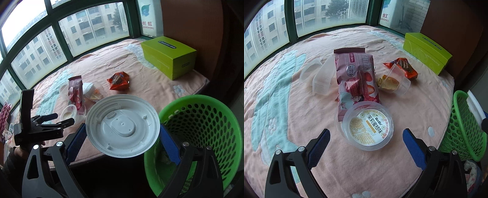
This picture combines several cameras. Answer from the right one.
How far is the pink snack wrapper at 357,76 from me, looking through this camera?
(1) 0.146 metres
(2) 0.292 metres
(1) 0.146 metres

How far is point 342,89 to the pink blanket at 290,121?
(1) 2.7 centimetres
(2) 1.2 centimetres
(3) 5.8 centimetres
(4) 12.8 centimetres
(4) 12.8 centimetres

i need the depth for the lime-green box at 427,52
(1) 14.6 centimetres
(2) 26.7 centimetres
(2) 26.7 centimetres

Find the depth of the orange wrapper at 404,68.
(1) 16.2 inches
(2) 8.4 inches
(2) 8.4 inches

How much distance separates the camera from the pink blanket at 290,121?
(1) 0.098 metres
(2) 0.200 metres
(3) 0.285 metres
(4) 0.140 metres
(4) 0.140 metres

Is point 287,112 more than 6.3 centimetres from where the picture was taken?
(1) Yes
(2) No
(1) Yes

